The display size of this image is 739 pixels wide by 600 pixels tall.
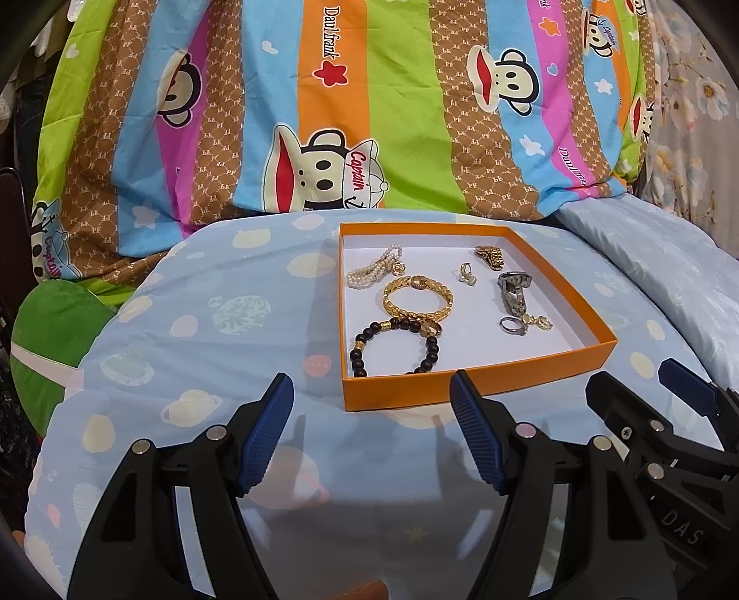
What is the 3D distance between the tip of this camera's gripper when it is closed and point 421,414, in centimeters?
5.1

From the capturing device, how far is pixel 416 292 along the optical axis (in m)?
0.252

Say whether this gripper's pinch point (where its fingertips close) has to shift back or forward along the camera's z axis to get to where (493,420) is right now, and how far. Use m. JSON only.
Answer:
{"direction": "back", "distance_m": 0.054}

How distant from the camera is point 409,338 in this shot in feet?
0.673

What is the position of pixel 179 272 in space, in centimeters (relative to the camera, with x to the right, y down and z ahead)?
(-21.8, -3.1, 27.4)

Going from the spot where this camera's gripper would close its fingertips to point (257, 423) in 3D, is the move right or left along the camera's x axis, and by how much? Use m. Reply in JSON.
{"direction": "left", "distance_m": 0.034}

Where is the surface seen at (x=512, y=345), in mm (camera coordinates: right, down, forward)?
(111, 36, 200)

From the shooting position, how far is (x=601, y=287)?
26.7cm

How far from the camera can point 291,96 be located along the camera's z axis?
0.394 metres

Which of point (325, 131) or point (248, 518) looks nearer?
point (248, 518)

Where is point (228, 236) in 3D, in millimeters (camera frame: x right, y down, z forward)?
(-192, -87, 347)

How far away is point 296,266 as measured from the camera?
28.4 centimetres

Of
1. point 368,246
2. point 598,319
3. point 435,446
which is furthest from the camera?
point 368,246

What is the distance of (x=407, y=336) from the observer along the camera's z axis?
20.7 cm

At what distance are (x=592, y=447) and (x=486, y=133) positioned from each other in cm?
57.2

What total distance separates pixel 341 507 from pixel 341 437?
4.2cm

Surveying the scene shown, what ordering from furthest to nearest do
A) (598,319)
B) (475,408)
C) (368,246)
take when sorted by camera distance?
(368,246) > (598,319) > (475,408)

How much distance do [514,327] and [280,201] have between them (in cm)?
40.5

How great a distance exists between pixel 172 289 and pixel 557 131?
80.7cm

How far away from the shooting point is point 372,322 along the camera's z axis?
0.218 m

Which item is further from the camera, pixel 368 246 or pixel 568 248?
pixel 568 248

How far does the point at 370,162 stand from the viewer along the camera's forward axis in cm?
45.1

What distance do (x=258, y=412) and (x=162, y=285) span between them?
0.866 ft

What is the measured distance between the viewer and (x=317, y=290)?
0.251m

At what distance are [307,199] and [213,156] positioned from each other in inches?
9.26

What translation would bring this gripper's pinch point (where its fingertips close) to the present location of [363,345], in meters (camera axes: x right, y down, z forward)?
(-0.004, -0.004, 0.063)
